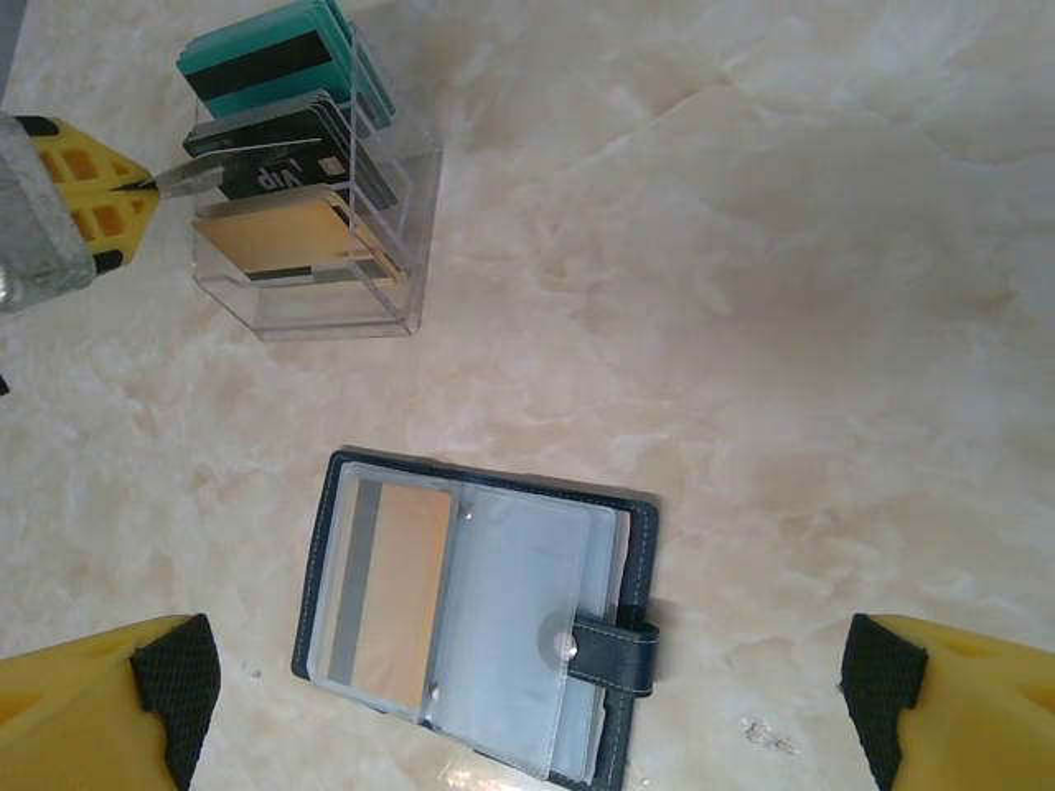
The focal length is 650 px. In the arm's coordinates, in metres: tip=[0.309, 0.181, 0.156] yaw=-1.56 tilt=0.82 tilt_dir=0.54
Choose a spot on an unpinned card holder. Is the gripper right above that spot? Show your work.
Unpinned card holder: pixel (473, 602)
Going straight down, the gripper lands at: (733, 594)
Gap right in the picture ~ -0.097 m
Gap up in the picture ~ -0.004 m
Picture right, in the arm's axes = (cos(yaw), sin(yaw)) = (cos(-1.56), sin(-1.56)) = (0.011, -1.000)
Picture up, in the arm's axes = (-sin(yaw), cos(yaw)) = (1.000, 0.011)
Move = gap right * picture right + gap up * picture up = -0.097 * (0.011, -1.000) + (-0.004) * (1.000, 0.011) = (-0.005, 0.097) m
Target = tip + move = (0.309, 0.181) + (-0.005, 0.097) = (0.304, 0.278) m
Distance to move = sqrt((-0.005)**2 + 0.097**2) = 0.097 m
Lined up (within 0.02 m)? 0.097 >= 0.02, so no
